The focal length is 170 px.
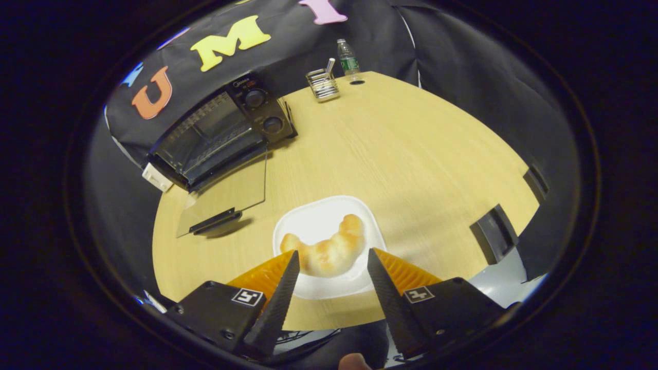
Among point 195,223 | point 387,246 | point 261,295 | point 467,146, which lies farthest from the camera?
point 195,223

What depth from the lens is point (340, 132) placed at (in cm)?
29.8

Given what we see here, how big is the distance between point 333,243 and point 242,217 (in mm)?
172

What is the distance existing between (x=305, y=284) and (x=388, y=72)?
1.05m

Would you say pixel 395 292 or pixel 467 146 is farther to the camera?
pixel 467 146

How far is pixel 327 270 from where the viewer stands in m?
0.15

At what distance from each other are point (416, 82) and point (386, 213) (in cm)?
106.8

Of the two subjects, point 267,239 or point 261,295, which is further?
point 267,239

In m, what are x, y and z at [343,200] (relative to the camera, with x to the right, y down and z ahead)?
(0.017, 0.017, 0.209)

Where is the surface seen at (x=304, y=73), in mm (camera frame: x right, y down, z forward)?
(-121, -604, 574)

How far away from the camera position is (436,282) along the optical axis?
7.3 cm

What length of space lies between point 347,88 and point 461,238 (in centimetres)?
54.1

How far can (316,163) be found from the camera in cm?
26.7

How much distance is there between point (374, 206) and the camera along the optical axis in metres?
0.20

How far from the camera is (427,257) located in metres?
0.14

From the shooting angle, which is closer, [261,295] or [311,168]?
[261,295]

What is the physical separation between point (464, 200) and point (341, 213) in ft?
0.54

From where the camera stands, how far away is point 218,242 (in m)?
0.23

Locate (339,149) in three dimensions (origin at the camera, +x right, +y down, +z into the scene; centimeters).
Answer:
(1.6, -7.6, 27.1)

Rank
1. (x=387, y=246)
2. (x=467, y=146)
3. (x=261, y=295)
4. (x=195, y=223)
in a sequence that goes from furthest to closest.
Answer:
1. (x=195, y=223)
2. (x=467, y=146)
3. (x=387, y=246)
4. (x=261, y=295)

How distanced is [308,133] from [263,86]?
151 mm

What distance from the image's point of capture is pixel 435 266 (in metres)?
0.13

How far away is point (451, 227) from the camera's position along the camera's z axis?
148mm
